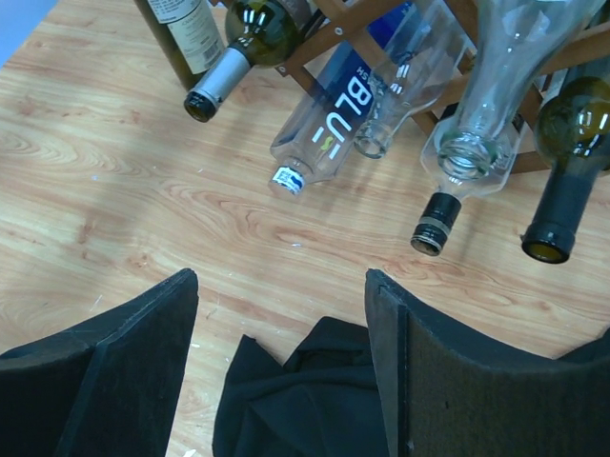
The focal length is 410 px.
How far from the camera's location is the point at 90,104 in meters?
0.594

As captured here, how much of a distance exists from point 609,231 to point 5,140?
782 mm

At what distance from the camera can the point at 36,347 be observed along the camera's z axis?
0.259 feet

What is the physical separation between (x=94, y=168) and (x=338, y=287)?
0.365 meters

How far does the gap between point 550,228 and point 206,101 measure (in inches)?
11.07

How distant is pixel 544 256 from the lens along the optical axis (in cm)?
27.9

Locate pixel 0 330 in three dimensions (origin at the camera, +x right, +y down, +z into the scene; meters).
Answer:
(-0.347, 0.117, 0.455)

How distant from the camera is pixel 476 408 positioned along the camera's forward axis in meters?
0.059

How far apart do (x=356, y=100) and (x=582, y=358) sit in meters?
0.324

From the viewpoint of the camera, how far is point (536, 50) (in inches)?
9.86

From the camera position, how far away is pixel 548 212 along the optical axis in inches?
10.86

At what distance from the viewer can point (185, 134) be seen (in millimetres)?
550

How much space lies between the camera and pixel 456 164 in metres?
0.234

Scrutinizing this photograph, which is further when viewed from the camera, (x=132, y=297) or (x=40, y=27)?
(x=40, y=27)

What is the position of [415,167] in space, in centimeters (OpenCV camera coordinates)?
(13.1, -7.3, 49.1)

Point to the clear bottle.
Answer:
(506, 57)

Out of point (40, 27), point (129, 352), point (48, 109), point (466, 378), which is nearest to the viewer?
point (466, 378)

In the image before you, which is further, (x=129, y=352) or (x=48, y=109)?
(x=48, y=109)
